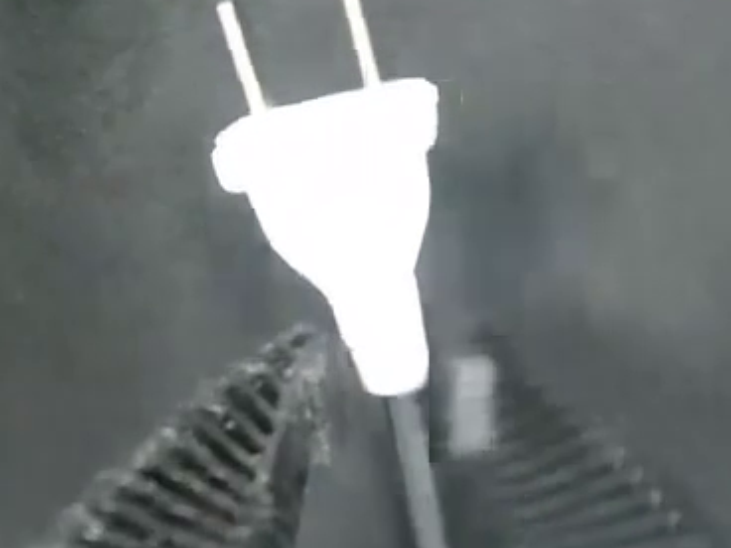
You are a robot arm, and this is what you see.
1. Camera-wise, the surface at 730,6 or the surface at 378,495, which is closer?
the surface at 730,6
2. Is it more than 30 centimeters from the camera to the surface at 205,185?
no
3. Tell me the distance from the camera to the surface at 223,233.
about 15.0 centimeters
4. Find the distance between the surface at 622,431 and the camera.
about 15.8 centimeters
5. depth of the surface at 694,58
about 14.2 centimeters
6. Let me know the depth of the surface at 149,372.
about 15.7 centimeters
